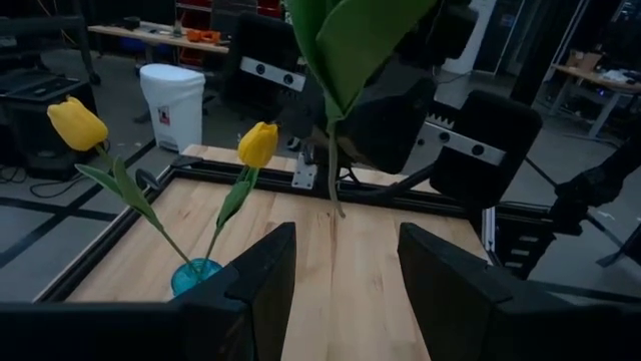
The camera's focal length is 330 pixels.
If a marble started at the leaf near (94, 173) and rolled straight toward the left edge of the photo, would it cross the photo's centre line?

no

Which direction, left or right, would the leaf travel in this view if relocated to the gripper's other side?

right

